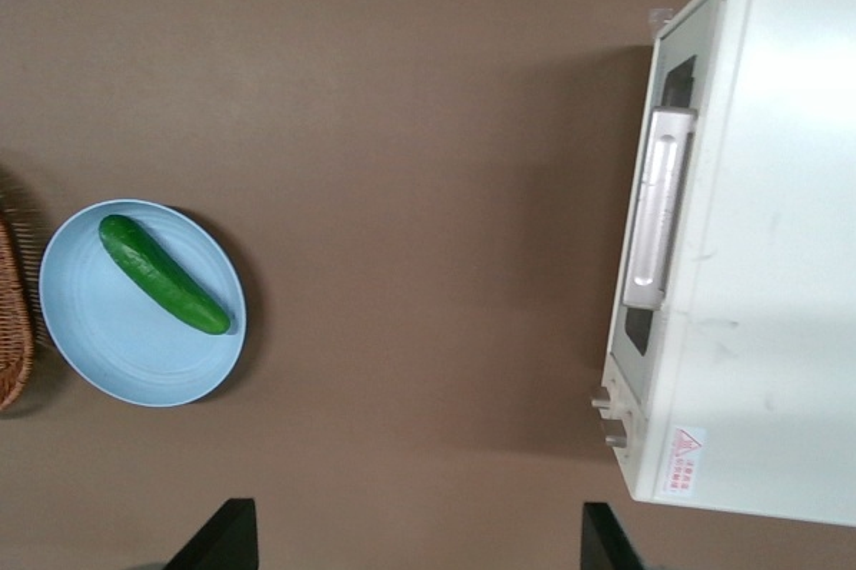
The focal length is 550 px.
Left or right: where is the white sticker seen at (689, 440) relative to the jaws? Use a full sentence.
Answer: To line up with the white sticker seen at (689, 440), the gripper must shift right.
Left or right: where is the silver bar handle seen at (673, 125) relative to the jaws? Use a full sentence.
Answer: To line up with the silver bar handle seen at (673, 125), the gripper must shift right.
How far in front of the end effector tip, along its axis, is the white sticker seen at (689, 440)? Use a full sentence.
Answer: Ignoring sideways offset, the white sticker seen at (689, 440) is ahead of the fingertips along the tool axis by 22.5cm.
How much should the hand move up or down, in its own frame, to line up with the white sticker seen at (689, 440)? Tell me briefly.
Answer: It's 6.5cm down in the gripper's frame.
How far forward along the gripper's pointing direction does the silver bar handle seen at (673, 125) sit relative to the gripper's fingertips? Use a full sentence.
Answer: The approach depth from the fingertips to the silver bar handle seen at (673, 125) is about 21.9cm.
